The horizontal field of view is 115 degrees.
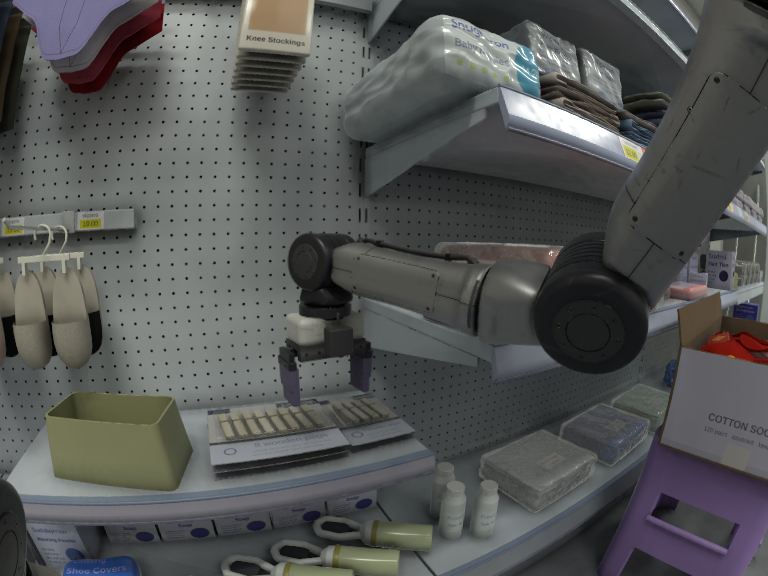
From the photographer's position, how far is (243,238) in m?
0.644

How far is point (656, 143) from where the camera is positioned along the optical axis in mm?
201

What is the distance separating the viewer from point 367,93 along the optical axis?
0.548 meters

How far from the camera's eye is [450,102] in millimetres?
445

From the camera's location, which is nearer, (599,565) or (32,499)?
(32,499)

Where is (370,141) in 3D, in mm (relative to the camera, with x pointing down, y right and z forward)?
(-267, -25, 661)

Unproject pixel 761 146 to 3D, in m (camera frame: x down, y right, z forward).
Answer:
(-0.089, 0.237, 0.144)

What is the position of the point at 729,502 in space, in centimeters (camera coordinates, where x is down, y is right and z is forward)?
(36.4, 58.6, 38.4)

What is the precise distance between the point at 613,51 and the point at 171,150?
1.004m

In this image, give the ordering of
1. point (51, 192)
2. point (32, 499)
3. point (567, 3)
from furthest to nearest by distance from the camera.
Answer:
1. point (567, 3)
2. point (51, 192)
3. point (32, 499)

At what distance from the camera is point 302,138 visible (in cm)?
66.5

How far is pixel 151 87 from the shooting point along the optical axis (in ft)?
1.732

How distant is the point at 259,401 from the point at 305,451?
0.813ft

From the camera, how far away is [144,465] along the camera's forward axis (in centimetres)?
38.0

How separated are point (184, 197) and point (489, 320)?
1.771 ft

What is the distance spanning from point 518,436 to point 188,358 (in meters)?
0.909

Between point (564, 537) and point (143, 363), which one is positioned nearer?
point (143, 363)

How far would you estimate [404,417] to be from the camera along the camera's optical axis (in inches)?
33.00

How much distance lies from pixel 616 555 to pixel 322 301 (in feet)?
2.600

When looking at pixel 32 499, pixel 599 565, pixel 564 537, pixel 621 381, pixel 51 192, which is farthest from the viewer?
pixel 621 381

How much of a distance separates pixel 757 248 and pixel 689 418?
2.491m

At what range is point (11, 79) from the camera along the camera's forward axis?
1.140 feet

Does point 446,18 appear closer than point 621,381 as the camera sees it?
Yes
